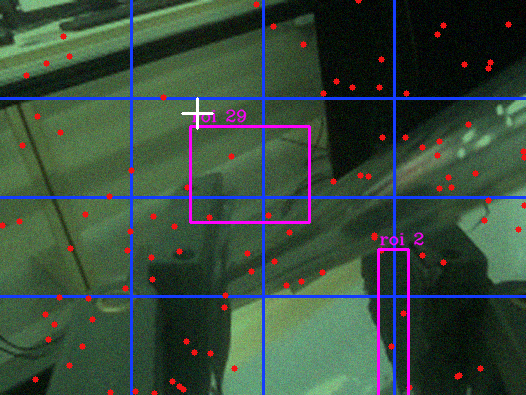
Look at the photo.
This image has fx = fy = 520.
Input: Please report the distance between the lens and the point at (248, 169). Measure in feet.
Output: 6.9 ft
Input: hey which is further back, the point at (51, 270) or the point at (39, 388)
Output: the point at (51, 270)
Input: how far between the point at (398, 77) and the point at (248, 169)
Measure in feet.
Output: 2.9 ft
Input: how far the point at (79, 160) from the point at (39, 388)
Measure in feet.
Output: 4.5 ft
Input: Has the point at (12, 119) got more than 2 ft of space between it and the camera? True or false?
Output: true
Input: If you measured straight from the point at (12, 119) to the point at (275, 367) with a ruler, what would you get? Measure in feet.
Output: 3.7 ft
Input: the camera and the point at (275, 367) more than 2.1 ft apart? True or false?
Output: false
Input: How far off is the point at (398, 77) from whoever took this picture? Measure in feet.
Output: 4.5 ft
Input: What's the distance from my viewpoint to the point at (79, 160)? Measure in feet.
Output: 4.4 ft
